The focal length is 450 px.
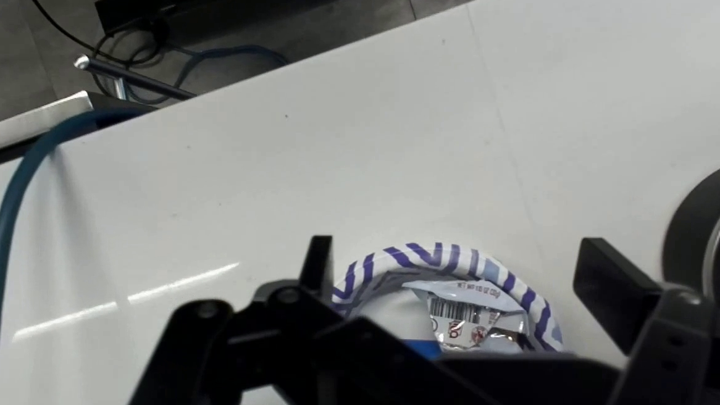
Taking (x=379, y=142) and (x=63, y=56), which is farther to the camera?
(x=63, y=56)

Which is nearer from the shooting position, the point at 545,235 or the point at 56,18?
the point at 545,235

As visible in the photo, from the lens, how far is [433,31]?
0.264m

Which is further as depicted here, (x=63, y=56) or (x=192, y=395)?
(x=63, y=56)

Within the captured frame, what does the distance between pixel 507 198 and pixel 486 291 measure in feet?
0.206

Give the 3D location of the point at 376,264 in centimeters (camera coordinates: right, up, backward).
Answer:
(0.9, -3.3, -24.1)

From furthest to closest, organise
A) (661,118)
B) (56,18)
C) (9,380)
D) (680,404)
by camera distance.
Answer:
(56,18) > (9,380) > (661,118) > (680,404)

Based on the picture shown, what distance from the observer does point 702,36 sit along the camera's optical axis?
25.5cm

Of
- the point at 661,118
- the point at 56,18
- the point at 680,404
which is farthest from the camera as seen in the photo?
the point at 56,18

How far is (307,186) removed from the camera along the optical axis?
0.276 meters

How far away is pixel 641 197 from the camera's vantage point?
26.5 centimetres

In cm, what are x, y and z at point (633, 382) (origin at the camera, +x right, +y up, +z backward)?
(4.7, -3.1, -7.6)

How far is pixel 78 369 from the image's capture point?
29.2 cm

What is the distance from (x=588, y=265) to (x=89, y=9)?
4.406ft

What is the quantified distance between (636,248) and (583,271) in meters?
0.145

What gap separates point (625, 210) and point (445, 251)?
0.117 m

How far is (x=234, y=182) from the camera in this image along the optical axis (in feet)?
0.911

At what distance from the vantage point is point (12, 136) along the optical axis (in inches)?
13.31

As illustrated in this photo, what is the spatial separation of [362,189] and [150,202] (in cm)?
13.1

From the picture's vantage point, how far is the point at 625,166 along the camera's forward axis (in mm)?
264

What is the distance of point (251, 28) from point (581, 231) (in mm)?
1051

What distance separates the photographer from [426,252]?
0.240 metres

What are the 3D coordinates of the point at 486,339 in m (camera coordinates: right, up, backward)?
(0.066, -0.072, -0.235)
